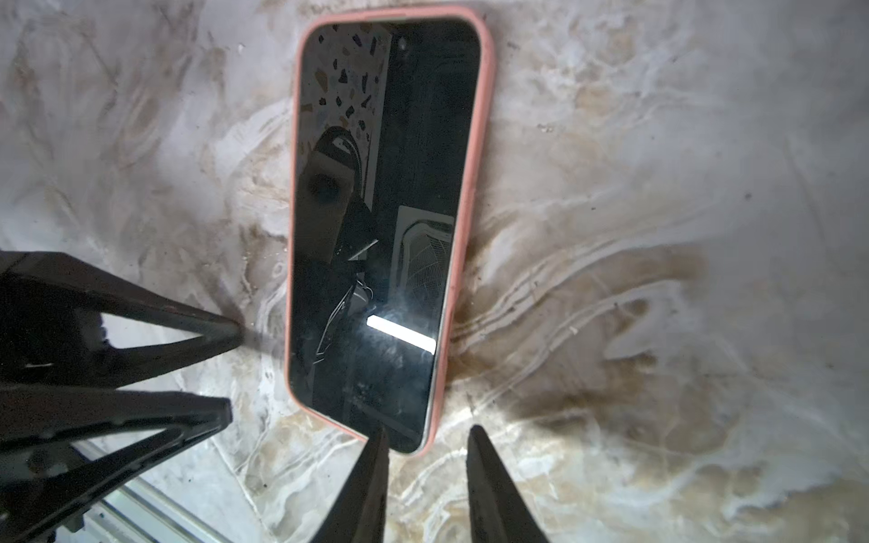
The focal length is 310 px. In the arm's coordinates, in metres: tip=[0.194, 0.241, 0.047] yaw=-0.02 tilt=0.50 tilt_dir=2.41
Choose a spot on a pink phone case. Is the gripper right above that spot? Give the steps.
Pink phone case: pixel (432, 417)
Where the gripper would land: (455, 391)
Error right in the picture: about -0.007 m
Error up in the picture: about -0.008 m
Picture right, in the arm's axes = (cos(yaw), sin(yaw)) = (cos(-0.02), sin(-0.02)) = (1.000, -0.020)
Picture up, in the arm's axes = (-sin(yaw), cos(yaw)) = (0.020, 1.000)
Move = error right * picture right + error up * picture up = -0.007 * (1.000, -0.020) + (-0.008) * (0.020, 1.000) = (-0.007, -0.008) m
Goal = tip + move = (0.194, 0.241) + (-0.007, -0.008) = (0.187, 0.233) m
Distance to move = sqrt((-0.007)^2 + (-0.008)^2) = 0.011 m
Lined up (within 0.02 m)? 0.011 < 0.02, so yes
